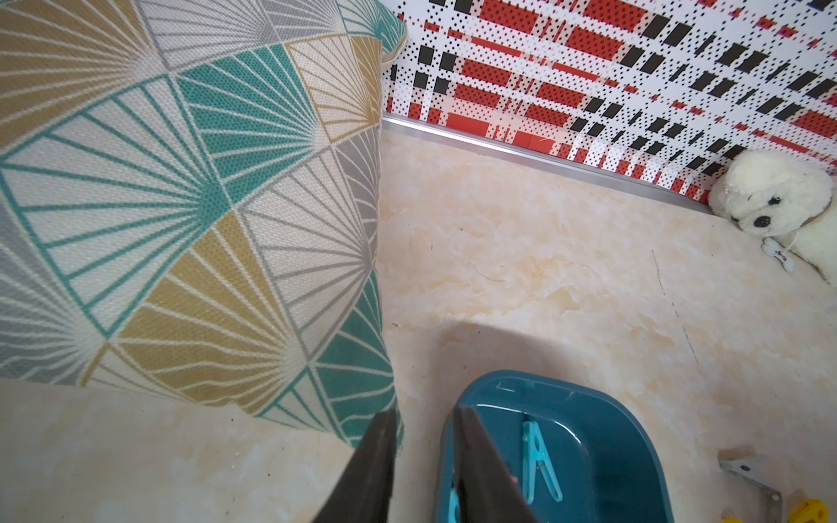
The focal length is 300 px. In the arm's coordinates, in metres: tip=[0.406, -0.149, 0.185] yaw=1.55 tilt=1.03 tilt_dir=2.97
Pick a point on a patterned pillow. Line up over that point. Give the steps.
Patterned pillow: pixel (190, 118)
Going straight down, the gripper lands at: (372, 438)
Error right in the picture ≈ -0.114 m
Error up in the picture ≈ 0.122 m
Picture right, in the arm's axes = (cos(yaw), sin(yaw)) = (cos(1.55), sin(1.55)) = (0.021, 1.000)
Picture up, in the arm's axes = (-sin(yaw), cos(yaw)) = (-1.000, 0.021)
Move = error right × picture right + error up × picture up = -0.114 × (0.021, 1.000) + 0.122 × (-1.000, 0.021) = (-0.124, -0.111) m
New position = tip + move = (0.406, -0.149) + (-0.124, -0.111) = (0.282, -0.260) m
Length of the move = √((-0.124)² + (-0.111)²) = 0.166 m
Already lined up (within 0.02 m)? 0.166 ≥ 0.02, so no
